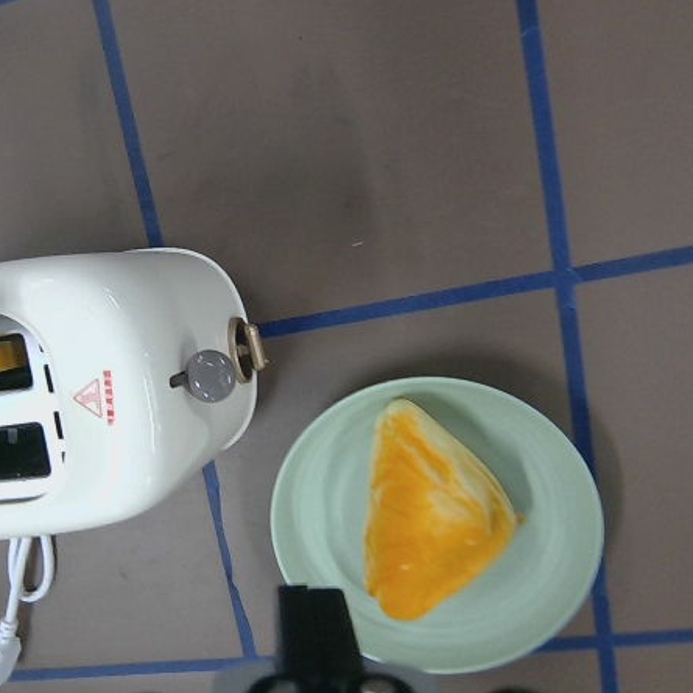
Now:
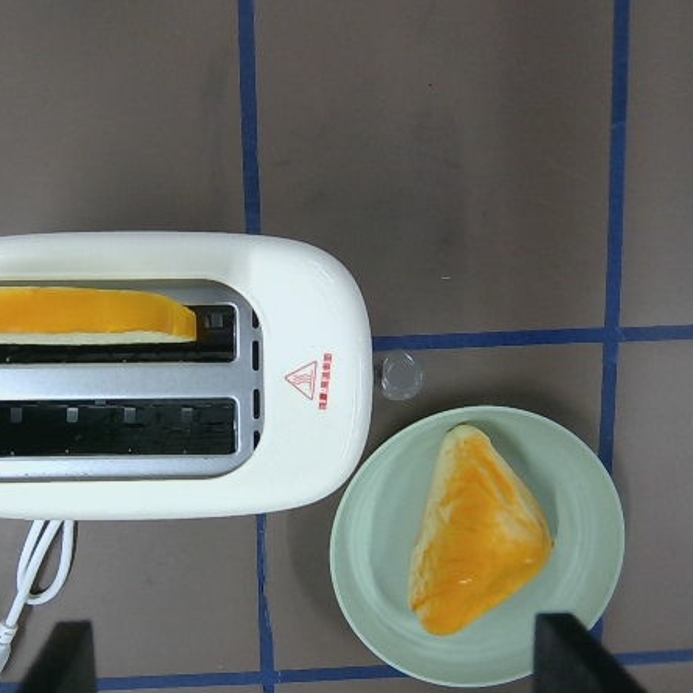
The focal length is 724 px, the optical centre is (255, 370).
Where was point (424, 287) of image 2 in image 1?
[335, 257]
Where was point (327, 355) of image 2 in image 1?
[107, 372]
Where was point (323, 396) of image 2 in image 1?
[110, 412]
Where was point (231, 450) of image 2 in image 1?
[48, 471]
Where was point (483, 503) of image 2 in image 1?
[413, 485]
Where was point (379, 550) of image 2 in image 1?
[337, 535]
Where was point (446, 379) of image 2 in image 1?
[376, 351]
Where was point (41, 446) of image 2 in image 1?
out of view
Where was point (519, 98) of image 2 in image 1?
[402, 29]
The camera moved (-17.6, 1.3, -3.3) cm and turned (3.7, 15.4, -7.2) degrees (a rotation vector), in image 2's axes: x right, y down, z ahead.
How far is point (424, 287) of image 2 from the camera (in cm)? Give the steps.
In image 1: (335, 257)
Lens distortion: small
Corrected for the turn = (335, 257) rotated by (-3.7, -15.4, 7.2) degrees = (150, 303)
Shift in x = 150 - 424 = -274 px
Pixels from centre = 150 - 255 = -105 px
Depth = (focal length * move right - pixels from centre * move ahead) / shift = (724 * (-17.6) - (-105) * (-3.3)) / (-274) = (-12742.4 - 346.5) / (-274) = -13088.9 / (-274) = 47.8 cm
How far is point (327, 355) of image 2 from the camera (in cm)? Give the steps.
In image 1: (107, 372)
Lens distortion: small
Corrected for the turn = (107, 372) rotated by (-3.7, -15.4, 7.2) degrees = (-115, 388)
Shift in x = -115 - 327 = -442 px
Pixels from centre = -115 - 255 = -370 px
Depth = (focal length * move right - pixels from centre * move ahead) / shift = (724 * (-17.6) - (-370) * (-3.3)) / (-442) = (-12742.4 - 1221) / (-442) = -13963.4 / (-442) = 31.6 cm
